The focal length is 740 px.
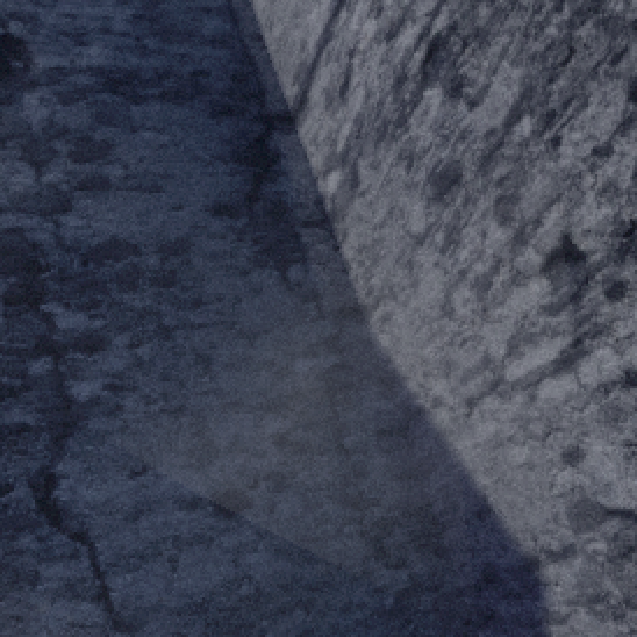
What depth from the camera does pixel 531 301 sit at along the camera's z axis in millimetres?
3239

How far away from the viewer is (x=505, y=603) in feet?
11.5

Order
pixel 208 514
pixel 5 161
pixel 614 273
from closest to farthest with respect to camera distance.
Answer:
pixel 614 273
pixel 208 514
pixel 5 161

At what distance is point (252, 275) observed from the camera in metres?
4.44

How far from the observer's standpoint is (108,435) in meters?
3.62

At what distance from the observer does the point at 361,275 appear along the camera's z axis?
453cm

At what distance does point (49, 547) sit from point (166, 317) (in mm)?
1406

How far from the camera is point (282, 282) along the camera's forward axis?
4.48 meters

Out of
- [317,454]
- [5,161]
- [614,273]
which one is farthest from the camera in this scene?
[5,161]

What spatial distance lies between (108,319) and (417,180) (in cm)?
178

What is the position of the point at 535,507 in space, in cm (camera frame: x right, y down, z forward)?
(93, 83, 329)

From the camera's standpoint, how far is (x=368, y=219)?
173 inches

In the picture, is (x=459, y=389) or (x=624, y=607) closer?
(x=624, y=607)

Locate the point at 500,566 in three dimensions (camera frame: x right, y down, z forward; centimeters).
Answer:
(85, 118, 352)

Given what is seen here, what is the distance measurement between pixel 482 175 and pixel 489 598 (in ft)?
6.58

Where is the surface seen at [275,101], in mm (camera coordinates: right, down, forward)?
(-320, -1487, 5284)

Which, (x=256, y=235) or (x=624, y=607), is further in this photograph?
(x=256, y=235)

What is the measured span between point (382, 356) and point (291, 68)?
2.14 meters

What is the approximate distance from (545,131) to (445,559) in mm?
2146

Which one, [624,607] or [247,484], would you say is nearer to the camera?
[624,607]

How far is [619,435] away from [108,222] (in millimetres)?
2924

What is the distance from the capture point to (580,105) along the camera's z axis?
2948 mm

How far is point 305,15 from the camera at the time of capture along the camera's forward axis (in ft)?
16.2
